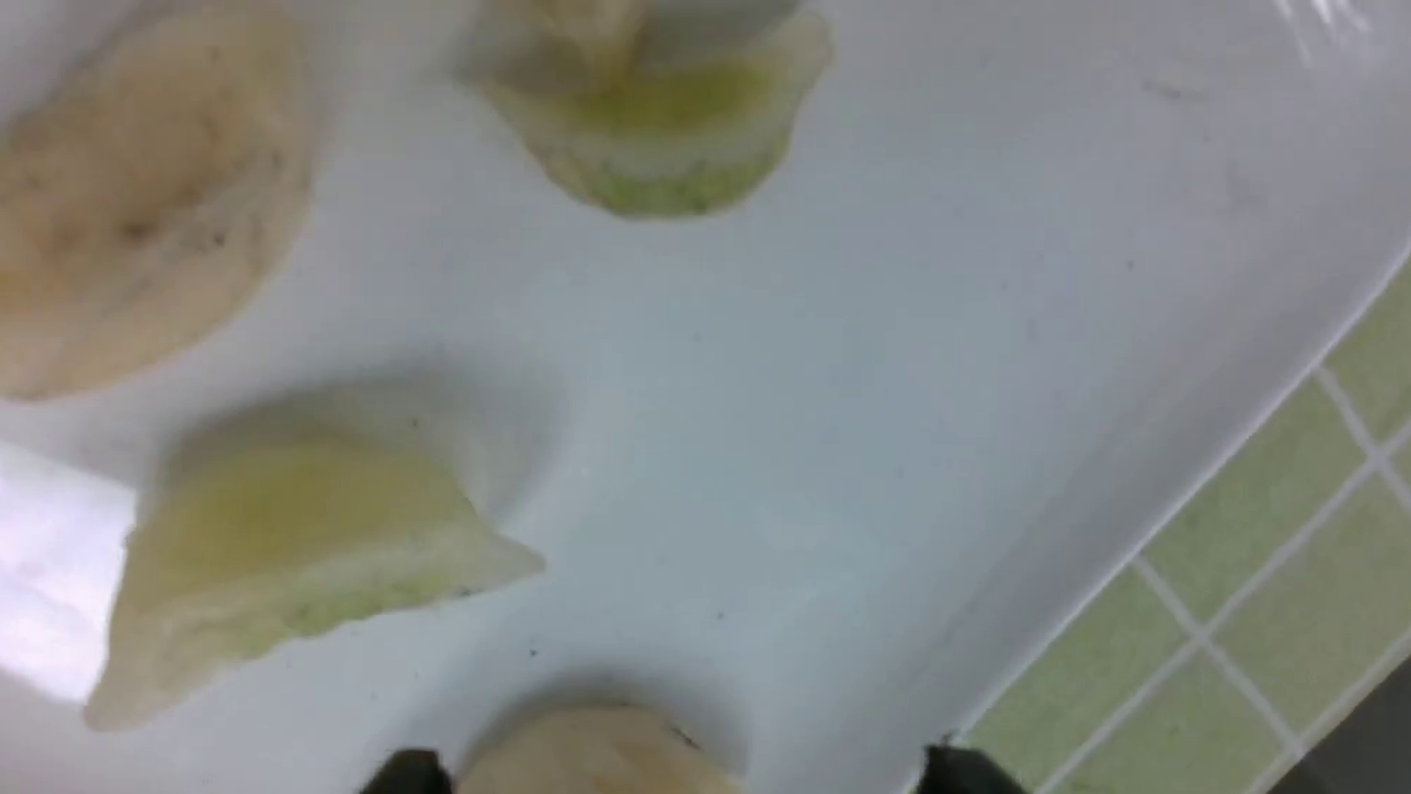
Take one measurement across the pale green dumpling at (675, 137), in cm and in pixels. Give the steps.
Real size ≈ 2.0 cm
Edge pixels: (660, 66), (693, 215)
Size in pixels = √((693 - 660)² + (215 - 66)²) = 153 px
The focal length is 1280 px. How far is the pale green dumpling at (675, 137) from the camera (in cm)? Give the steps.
Distance from the camera = focal length · real size / size in pixels = 1280 · 2.0 / 153 = 16.7 cm
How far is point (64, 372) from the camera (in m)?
0.150
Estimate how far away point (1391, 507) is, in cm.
25.8
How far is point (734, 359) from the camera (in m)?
0.197
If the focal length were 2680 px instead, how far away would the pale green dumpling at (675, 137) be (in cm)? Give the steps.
Distance from the camera = focal length · real size / size in pixels = 2680 · 2.0 / 153 = 35.0 cm
